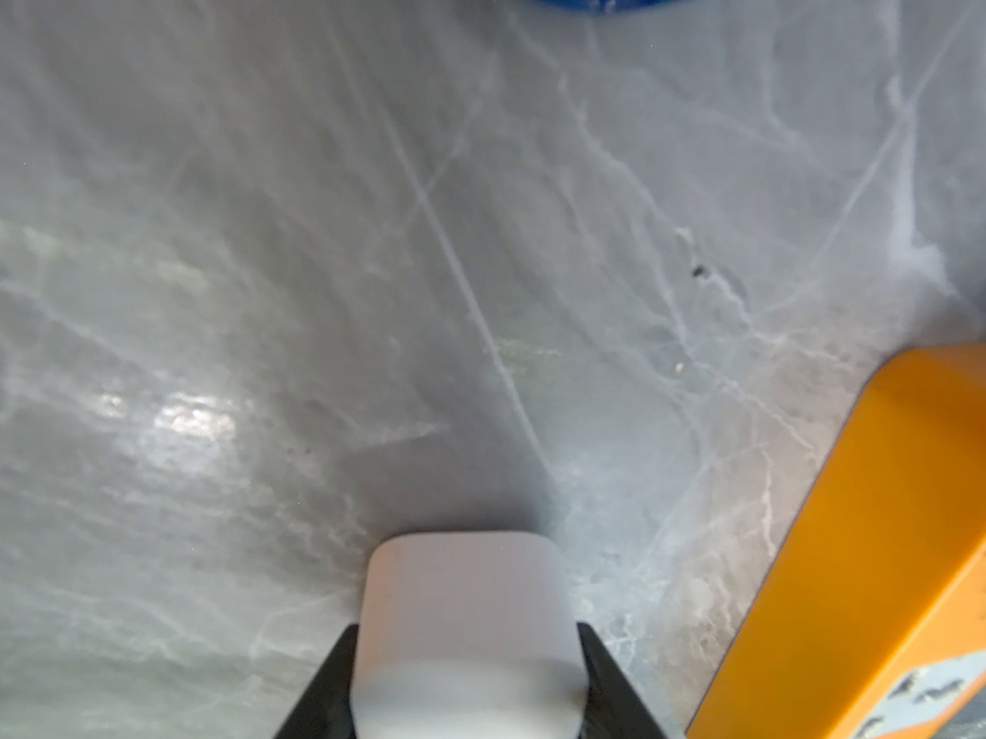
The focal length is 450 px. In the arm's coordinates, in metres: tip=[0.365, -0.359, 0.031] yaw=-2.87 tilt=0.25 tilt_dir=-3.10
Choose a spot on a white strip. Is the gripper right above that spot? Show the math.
White strip: pixel (462, 603)
Where the gripper would land: (471, 648)
Gap right in the picture ~ -0.003 m
Gap up in the picture ~ 0.023 m
Picture right, in the arm's axes = (cos(yaw), sin(yaw)) = (cos(-2.87), sin(-2.87)) = (-0.963, -0.268)
Picture up, in the arm's axes = (-sin(yaw), cos(yaw)) = (0.268, -0.963)
Move = gap right * picture right + gap up * picture up = -0.003 * (-0.963, -0.268) + 0.023 * (0.268, -0.963) = (0.009, -0.021) m
Goal = tip + move = (0.365, -0.359) + (0.009, -0.021) = (0.374, -0.380) m
Length of the move = sqrt(0.009**2 + (-0.021)**2) = 0.023 m
Lined up (within 0.02 m)? 0.023 >= 0.02, so no
